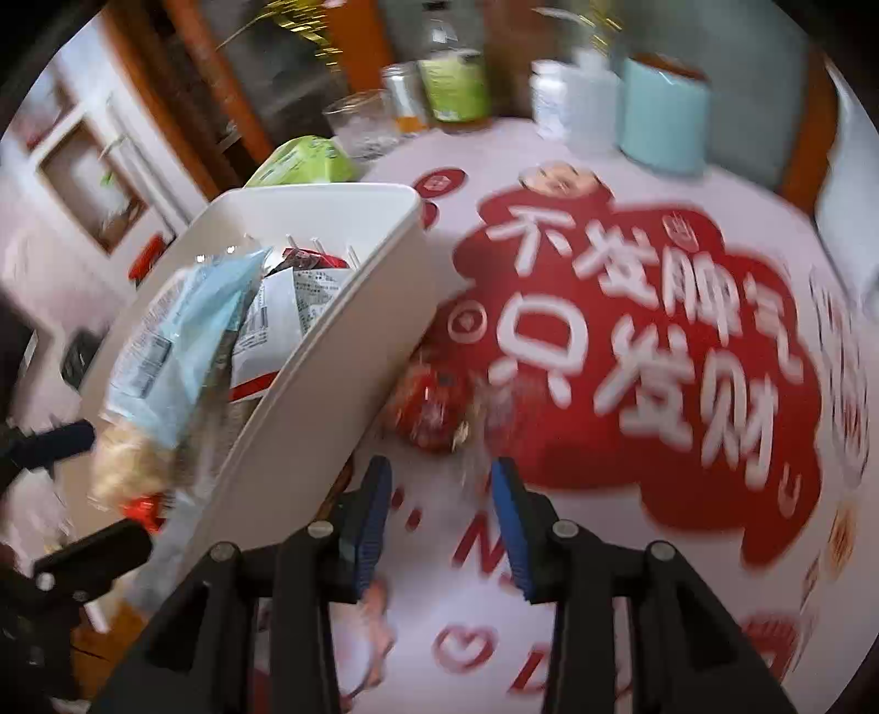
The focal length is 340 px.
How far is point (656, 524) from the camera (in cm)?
13.7
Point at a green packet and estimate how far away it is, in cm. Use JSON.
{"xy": [306, 160], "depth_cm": 30.1}
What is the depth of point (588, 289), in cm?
20.9
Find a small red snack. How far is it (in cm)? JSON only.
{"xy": [432, 400], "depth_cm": 16.1}
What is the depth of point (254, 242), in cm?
28.6
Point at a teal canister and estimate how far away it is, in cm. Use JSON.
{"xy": [648, 132], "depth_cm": 22.6}
